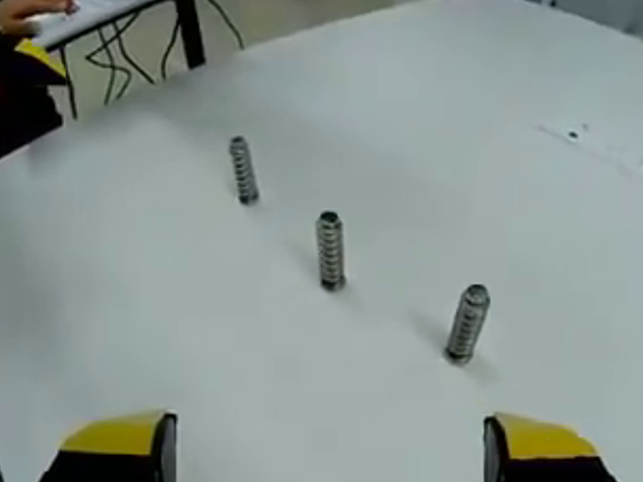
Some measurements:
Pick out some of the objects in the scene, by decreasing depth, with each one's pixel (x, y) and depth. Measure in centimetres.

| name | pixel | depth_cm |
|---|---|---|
| metal spring | [247, 185] | 36.0 |
| metal spring | [329, 230] | 26.2 |
| metal spring | [472, 311] | 21.7 |

